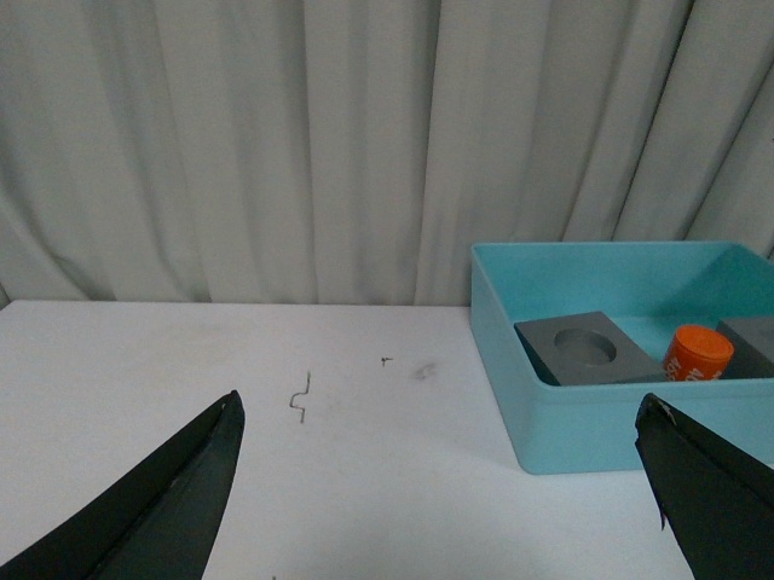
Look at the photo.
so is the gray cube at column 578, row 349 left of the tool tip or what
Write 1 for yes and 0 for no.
0
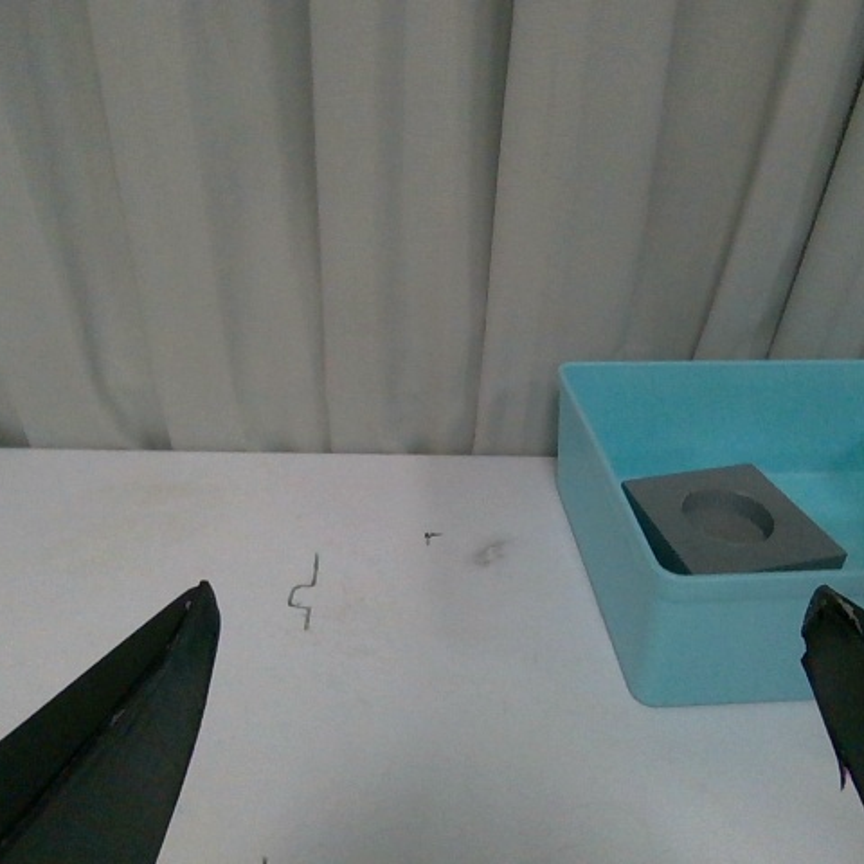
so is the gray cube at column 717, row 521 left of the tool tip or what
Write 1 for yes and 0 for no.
0
